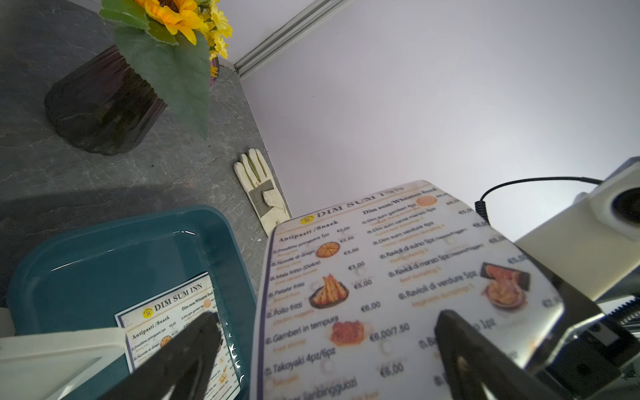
**Question:** To put the dark vase where the white DIM SUM INN menu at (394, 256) is, should it go right or left in the photo?
**Answer:** right

**Question:** is the white DIM SUM INN menu down or up from the dark vase in the frame
**Answer:** down

**Question:** compared to the dark vase, is the white DIM SUM INN menu closer to or farther from the camera?
**Answer:** closer

